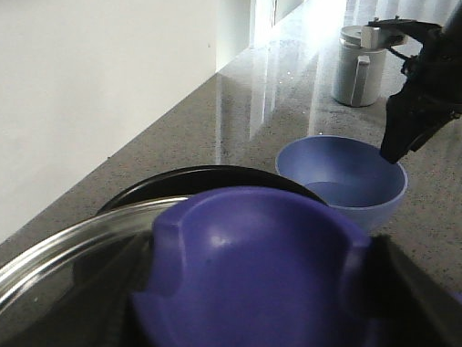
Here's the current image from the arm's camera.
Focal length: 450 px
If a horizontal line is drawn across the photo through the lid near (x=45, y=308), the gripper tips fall above it.
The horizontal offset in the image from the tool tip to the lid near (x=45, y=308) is 38 mm left.
